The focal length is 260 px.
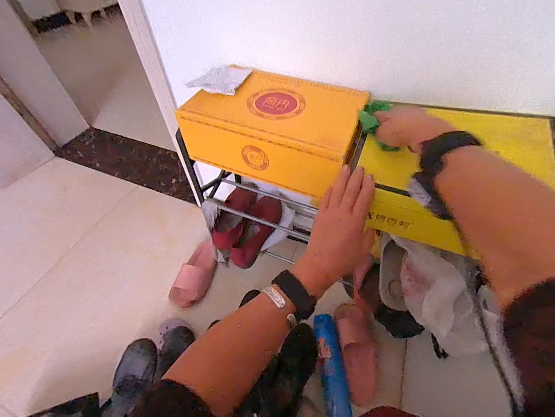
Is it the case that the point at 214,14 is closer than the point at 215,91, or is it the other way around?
the point at 215,91

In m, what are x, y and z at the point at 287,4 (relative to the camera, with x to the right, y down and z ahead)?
(0.028, -0.589, 0.747)

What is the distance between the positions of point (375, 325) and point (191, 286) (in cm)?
59.7

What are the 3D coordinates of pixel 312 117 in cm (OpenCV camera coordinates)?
(6.4, -16.6, 47.3)

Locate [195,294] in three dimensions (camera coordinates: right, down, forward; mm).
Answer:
(-274, 284, 860)

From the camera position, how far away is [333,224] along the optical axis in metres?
0.364

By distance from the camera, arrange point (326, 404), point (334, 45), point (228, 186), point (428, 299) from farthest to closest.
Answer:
point (228, 186), point (334, 45), point (326, 404), point (428, 299)

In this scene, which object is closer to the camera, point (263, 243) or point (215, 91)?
point (215, 91)

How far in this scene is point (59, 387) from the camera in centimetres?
73.8

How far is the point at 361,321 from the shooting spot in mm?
779

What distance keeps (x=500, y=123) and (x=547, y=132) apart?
0.200 ft

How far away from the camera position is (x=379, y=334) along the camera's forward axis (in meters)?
0.770

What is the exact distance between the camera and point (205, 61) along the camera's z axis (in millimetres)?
734

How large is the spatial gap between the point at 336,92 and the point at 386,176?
21.2 cm

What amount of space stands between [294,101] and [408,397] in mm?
819

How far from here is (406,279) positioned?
1.699 feet

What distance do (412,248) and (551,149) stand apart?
0.839 feet

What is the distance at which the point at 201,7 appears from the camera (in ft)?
2.165

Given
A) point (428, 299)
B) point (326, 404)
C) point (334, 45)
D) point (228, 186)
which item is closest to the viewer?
point (428, 299)

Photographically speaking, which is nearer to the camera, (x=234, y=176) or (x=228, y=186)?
(x=234, y=176)

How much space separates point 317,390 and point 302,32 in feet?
3.330

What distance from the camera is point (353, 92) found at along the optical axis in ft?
1.667

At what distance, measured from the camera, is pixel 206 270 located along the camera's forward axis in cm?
89.1
